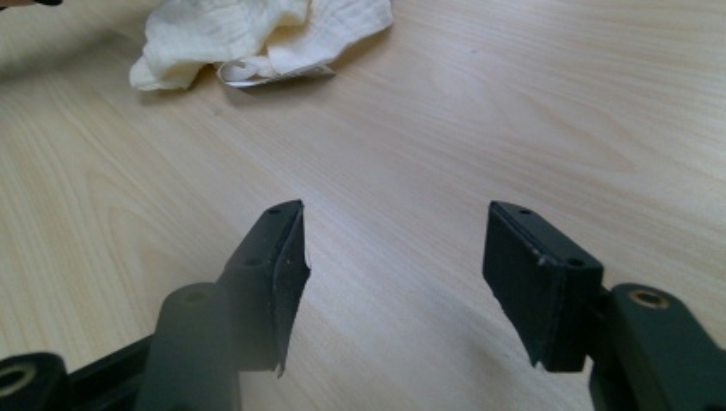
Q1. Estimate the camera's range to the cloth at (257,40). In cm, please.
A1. 24.6 centimetres.

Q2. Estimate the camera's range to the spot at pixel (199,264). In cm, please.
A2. 16.3 centimetres.

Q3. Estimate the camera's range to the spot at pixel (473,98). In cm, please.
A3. 19.8 centimetres.

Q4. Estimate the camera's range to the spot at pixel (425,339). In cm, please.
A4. 12.8 centimetres.

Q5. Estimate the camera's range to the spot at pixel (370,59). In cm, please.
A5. 23.6 centimetres.

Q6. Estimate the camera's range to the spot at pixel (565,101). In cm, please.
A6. 18.5 centimetres.

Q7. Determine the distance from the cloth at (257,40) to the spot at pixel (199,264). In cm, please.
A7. 15.9 centimetres.

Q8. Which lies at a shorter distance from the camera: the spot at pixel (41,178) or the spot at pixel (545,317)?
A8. The spot at pixel (545,317).

